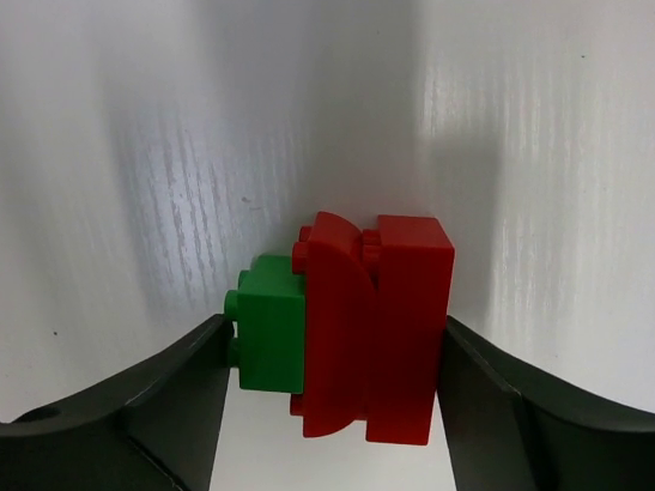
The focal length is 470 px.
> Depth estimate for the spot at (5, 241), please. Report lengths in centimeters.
16.0 centimeters
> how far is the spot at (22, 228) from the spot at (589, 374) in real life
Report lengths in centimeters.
20.2 centimeters
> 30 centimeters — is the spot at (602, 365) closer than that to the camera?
yes
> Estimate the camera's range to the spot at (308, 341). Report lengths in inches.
5.1 inches
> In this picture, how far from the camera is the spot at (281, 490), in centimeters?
18.8 centimeters
